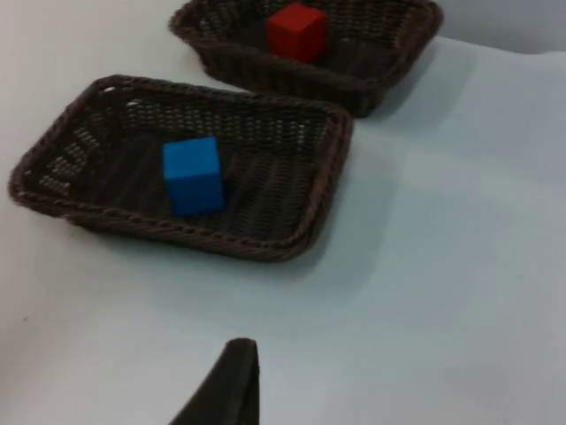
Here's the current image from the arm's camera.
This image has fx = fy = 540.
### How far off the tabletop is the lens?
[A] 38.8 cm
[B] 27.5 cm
[A] 38.8 cm

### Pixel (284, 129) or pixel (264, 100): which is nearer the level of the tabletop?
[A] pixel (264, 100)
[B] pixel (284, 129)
[B] pixel (284, 129)

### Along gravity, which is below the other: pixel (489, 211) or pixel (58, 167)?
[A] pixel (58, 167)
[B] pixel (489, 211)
[B] pixel (489, 211)

